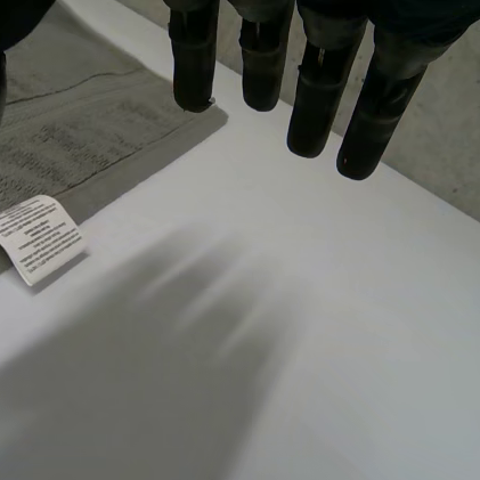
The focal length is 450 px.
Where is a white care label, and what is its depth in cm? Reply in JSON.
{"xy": [35, 230], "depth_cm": 20.5}
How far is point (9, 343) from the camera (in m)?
0.173
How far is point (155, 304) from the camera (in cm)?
22.2
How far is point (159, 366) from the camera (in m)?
0.194
